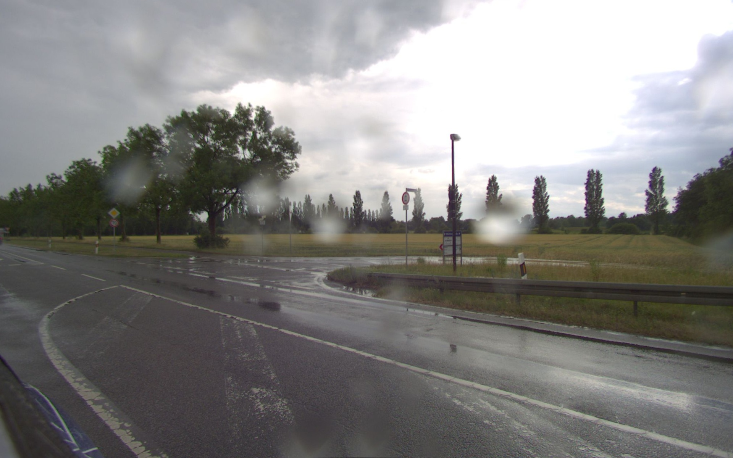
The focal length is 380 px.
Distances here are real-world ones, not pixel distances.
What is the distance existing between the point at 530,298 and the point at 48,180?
5955cm

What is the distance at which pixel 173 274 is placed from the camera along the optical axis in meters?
14.6

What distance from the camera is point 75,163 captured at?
51.0 m

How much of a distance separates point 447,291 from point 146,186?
39.3m

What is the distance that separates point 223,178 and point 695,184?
7664 cm

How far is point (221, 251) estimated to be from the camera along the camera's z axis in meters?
31.4

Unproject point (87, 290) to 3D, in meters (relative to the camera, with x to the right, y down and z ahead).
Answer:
(-7.27, 1.63, 10.15)

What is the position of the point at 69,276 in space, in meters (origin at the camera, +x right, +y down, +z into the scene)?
(-10.36, 1.70, 13.56)

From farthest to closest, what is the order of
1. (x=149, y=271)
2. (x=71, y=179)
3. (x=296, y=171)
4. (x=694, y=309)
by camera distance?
(x=71, y=179) → (x=296, y=171) → (x=149, y=271) → (x=694, y=309)

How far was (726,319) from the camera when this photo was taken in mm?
6437

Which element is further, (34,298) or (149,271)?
(149,271)

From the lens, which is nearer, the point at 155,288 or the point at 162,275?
the point at 155,288

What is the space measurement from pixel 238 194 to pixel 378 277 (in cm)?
2587

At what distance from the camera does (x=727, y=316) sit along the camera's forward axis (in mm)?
6582

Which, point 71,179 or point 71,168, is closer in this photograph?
point 71,179

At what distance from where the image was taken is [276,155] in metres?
33.7

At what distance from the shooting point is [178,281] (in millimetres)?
12450

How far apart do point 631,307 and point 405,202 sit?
11.4m

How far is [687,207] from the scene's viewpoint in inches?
2547

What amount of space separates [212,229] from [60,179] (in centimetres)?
2912

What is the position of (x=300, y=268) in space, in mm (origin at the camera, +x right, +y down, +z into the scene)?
(-2847, 1871, 18041)

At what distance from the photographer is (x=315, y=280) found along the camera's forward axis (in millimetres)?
13180

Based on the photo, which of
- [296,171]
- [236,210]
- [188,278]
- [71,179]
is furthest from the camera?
[71,179]
